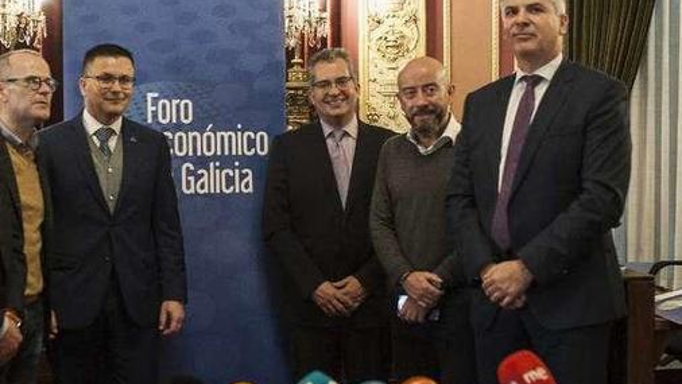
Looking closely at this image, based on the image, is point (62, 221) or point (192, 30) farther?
point (192, 30)

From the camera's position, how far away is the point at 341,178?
3.68m

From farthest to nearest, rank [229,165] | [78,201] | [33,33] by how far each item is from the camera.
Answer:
[33,33] → [229,165] → [78,201]

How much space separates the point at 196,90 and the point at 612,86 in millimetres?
1625

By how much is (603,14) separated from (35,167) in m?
5.15

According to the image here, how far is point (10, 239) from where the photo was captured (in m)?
2.70

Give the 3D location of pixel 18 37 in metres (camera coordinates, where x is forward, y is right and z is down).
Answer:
(7.25, -2.18, -1.04)

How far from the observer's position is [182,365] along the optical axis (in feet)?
12.7

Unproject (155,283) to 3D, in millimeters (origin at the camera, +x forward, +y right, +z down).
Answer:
(3354, -570, 282)

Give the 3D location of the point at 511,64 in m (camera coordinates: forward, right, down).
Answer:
(7.84, 1.20, -0.91)

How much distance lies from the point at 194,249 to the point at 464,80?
4.40 m

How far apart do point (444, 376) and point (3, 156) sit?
1.45m

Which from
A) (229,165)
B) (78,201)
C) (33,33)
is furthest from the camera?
(33,33)

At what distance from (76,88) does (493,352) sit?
175 cm

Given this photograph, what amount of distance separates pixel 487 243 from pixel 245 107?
4.40ft

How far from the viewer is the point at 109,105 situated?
3.30 meters

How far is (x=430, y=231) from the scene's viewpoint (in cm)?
342

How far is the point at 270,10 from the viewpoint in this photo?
4.01 m

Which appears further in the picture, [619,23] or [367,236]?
[619,23]

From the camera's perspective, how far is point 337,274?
3.60 m

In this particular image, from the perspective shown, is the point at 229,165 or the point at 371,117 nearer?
the point at 229,165

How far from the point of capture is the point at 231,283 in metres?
3.91

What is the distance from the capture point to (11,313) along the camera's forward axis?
2673mm
